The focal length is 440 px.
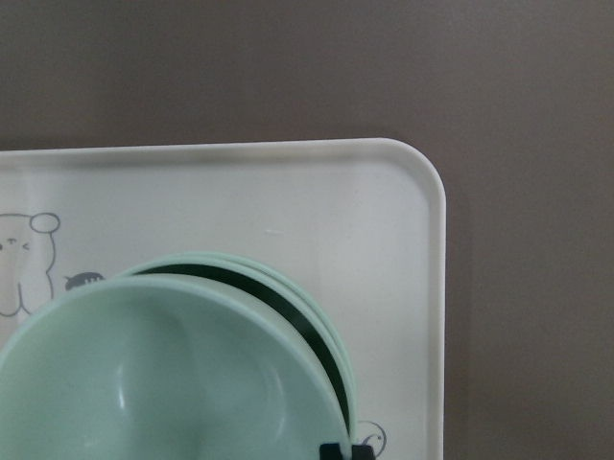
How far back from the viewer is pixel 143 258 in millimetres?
256

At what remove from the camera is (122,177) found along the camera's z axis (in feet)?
0.825

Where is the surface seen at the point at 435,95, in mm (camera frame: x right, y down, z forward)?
(67, -69, 231)

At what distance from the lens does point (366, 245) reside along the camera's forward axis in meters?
0.240

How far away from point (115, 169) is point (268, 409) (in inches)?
6.14

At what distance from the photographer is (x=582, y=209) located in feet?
0.749

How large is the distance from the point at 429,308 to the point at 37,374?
0.187 meters

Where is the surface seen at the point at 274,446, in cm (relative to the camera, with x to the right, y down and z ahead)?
(-1.5, 10.0, 20.4)

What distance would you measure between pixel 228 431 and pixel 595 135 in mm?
233

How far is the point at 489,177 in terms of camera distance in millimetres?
232

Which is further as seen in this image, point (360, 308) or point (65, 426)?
point (360, 308)

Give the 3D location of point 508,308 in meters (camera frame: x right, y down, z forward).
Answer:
(0.108, 0.043, 0.238)

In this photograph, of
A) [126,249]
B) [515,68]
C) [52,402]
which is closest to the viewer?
[52,402]

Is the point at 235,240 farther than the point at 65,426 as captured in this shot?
Yes

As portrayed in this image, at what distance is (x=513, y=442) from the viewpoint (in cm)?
24.5

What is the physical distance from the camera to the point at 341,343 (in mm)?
242

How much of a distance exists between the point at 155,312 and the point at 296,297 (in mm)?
73

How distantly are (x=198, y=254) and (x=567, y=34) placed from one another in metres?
0.224

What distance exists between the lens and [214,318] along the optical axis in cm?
20.2

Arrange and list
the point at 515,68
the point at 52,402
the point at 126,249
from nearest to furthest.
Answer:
the point at 52,402 → the point at 515,68 → the point at 126,249

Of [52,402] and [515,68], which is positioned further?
[515,68]

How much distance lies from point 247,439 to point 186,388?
0.121ft

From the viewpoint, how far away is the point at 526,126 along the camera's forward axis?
22.7 cm
